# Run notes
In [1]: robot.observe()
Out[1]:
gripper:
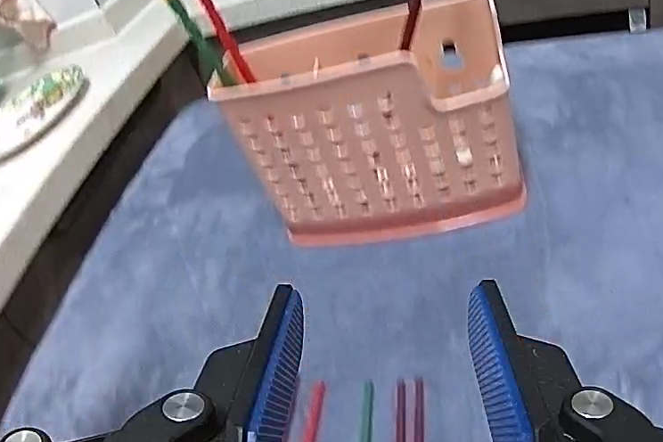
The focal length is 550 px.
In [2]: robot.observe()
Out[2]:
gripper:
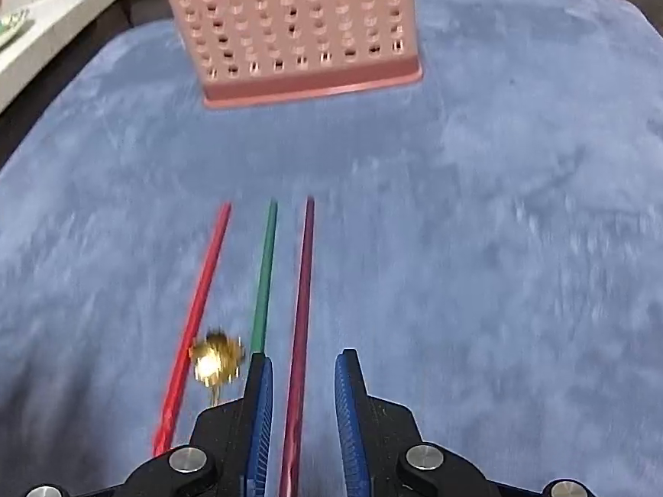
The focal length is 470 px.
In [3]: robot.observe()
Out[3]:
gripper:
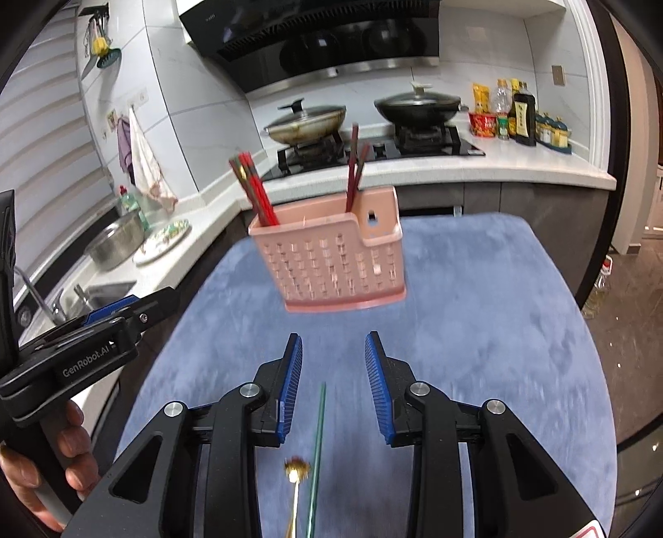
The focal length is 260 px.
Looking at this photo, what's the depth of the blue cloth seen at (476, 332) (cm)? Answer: The depth is 28.6 centimetres.
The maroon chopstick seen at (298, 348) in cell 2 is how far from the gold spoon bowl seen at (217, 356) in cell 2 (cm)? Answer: About 4.1 centimetres, straight-line.
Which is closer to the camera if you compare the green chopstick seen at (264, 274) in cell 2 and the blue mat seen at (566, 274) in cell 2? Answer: the blue mat
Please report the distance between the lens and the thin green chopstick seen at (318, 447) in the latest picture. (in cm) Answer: Estimated at 22.8 centimetres.
